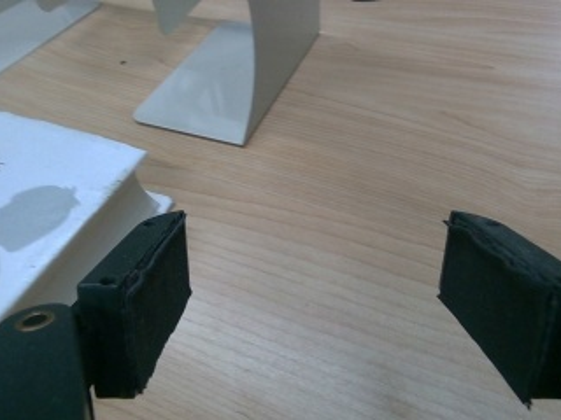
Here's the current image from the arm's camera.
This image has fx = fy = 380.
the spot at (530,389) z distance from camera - 6.6 cm
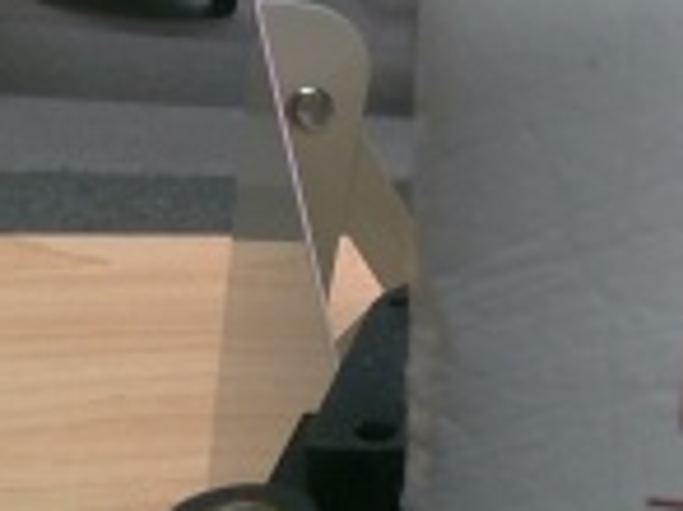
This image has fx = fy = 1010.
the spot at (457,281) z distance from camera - 6.1 cm
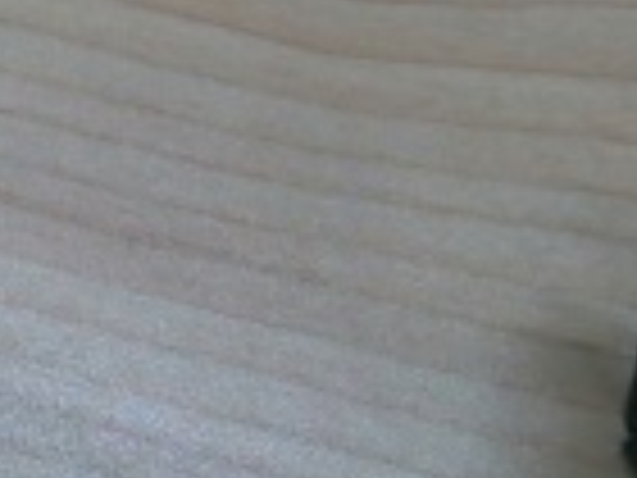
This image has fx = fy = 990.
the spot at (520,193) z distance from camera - 11.9 cm
